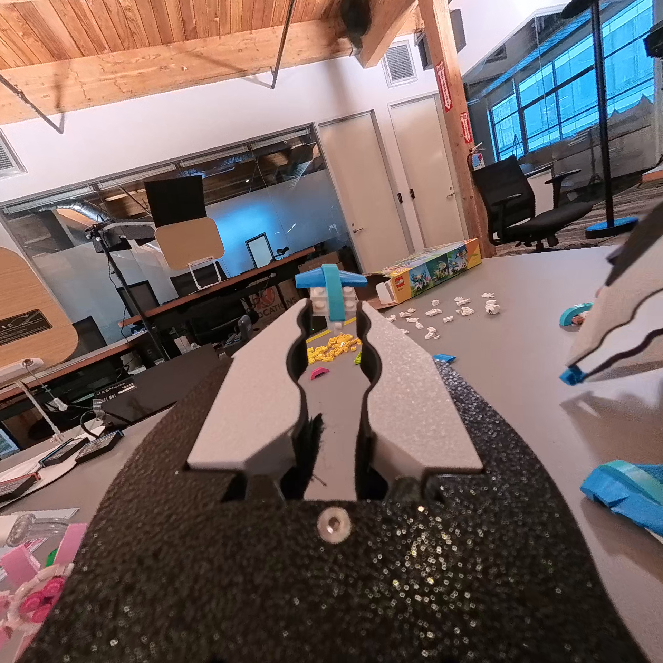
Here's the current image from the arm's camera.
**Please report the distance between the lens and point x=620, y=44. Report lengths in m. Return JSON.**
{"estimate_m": 4.05}

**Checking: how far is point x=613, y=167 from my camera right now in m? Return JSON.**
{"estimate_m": 4.41}

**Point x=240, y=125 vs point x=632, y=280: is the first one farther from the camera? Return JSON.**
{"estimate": true}

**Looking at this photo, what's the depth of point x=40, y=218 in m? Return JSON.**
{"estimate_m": 3.14}

